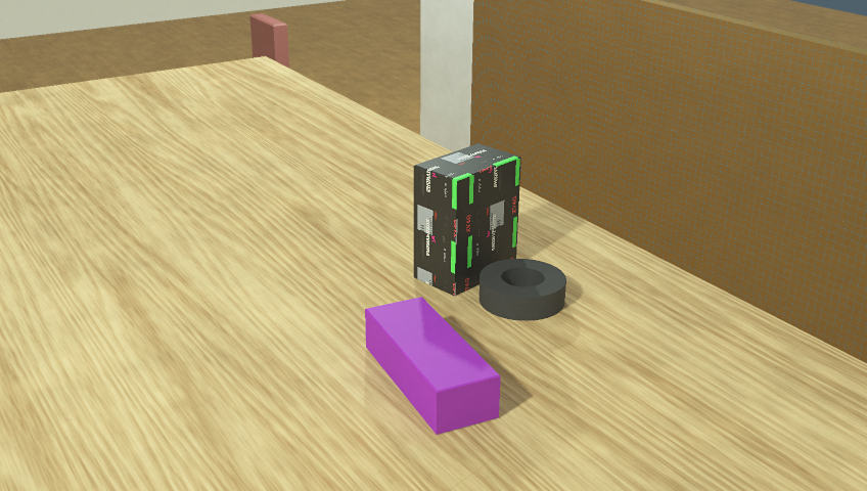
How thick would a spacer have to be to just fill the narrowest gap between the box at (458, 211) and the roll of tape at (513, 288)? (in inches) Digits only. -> 0.3
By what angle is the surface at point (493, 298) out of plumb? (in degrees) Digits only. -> 0
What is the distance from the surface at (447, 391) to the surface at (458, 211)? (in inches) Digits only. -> 7.0
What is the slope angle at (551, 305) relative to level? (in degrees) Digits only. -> 90
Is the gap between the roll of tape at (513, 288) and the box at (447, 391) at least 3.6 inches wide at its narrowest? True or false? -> False.
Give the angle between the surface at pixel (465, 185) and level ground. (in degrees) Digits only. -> 90
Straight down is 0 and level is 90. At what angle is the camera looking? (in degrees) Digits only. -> 65
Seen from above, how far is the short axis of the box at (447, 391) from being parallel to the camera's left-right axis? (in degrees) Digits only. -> 26
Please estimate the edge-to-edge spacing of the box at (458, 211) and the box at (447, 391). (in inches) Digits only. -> 2.5
